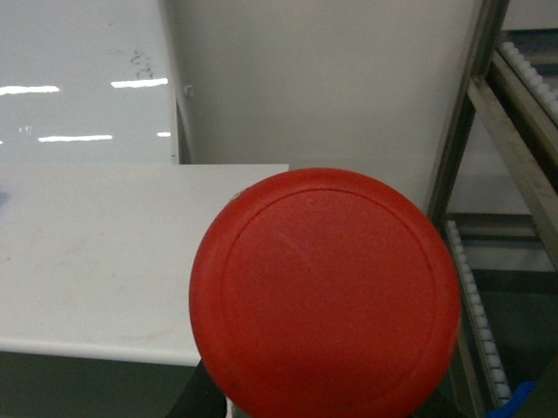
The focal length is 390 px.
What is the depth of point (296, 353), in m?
0.06
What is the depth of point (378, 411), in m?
0.06
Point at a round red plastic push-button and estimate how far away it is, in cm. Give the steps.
Pixel: (325, 293)
Edges: (190, 304), (459, 304)
Size in the image = 459 - 190 = 269 px
Actual size ≈ 4.4 cm
Distance = focal length * actual size / size in the image = 390 * 4.4 / 269 = 6.4 cm
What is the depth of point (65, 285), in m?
0.58
